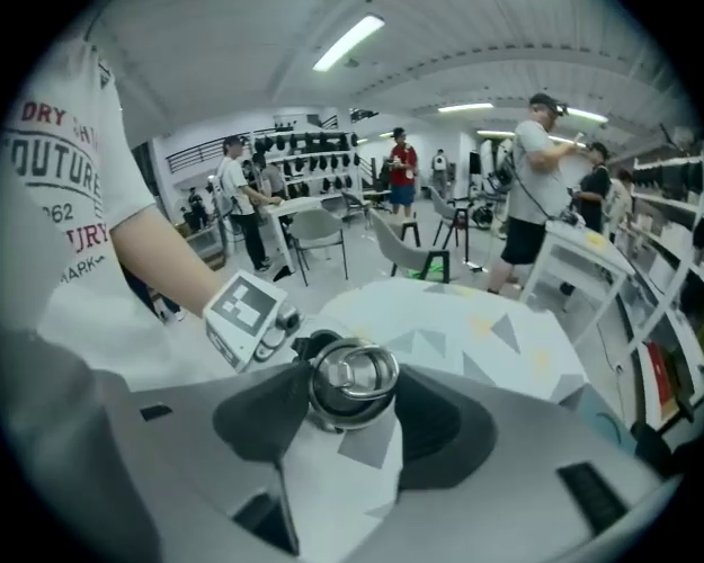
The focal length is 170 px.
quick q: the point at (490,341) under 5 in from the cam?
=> No.
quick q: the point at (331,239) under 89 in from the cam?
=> Yes.
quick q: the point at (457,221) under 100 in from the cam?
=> Yes.
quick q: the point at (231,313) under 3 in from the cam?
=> No.
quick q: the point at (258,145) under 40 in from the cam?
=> No.
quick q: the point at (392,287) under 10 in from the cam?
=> No.
